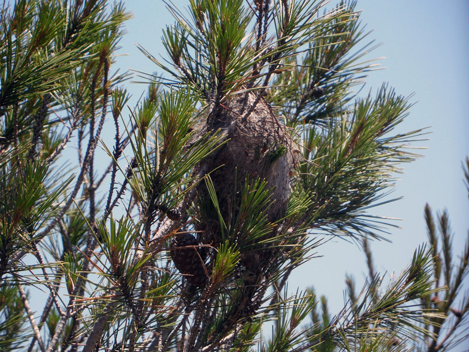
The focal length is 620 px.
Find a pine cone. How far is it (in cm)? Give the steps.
Location: (189, 259)
Edge pixels: (178, 234), (200, 286)
Apparent size = √((200 - 178)² + (286 - 234)²) = 56 px
Actual size ≈ 7.5 cm
Depth = focal length · actual size / apparent size = 620 · 7.5 / 56 = 83.0 cm
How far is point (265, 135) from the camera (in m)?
0.99
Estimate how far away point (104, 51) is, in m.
1.06
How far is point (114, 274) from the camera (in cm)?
71.1
